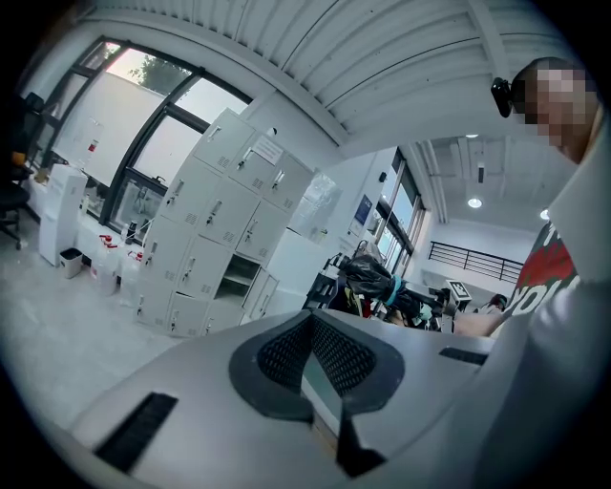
[request] Please report the distance between the lens and pixel <364, 146>.
[reply] 158 centimetres
[request] Could you tell me how far apart pixel <288, 121> and pixel <304, 217> really are?
[reply] 121 centimetres
[request] Check whether the distance from the camera to pixel <382, 207> exceeds 160 centimetres. Write 1 for yes and 0 for no.
[reply] 1
[request] If you stretched a string from pixel <204, 232> straight to pixel <432, 212>, how long would it be?
[reply] 745 centimetres
[request] Would you say pixel <304, 217> lies more than 64 centimetres from where the camera is? Write 1 for yes and 0 for no.
[reply] 1
[request] Can you estimate how far pixel <426, 148> is from pixel <382, 207>?
[reply] 253 centimetres
[request] what is distance of pixel <204, 232> to the camera
[reply] 88 centimetres
[request] Determine whether pixel <288, 121> is located at a distance greater than 300 centimetres from the camera. Write 1 for yes and 0 for no.
[reply] 0
